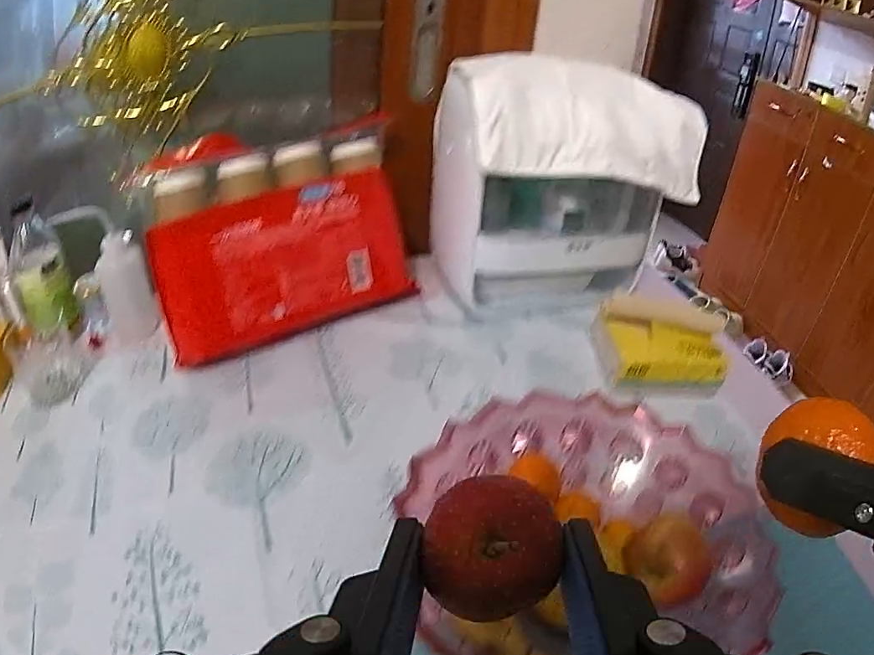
Which way does the small red fruit seen at (493, 533) need to move relative to the camera to reach the pink scalloped fruit plate seen at (610, 451), farther or closer? Answer: Farther.
For grasp planning: is the width of the small red fruit seen at (493, 533) more than 0.063 metres? True or false? Answer: False.
Please say which way the pink scalloped fruit plate seen at (610, 451) must be moved horizontally for it to be centred in this photo. Answer: Left.
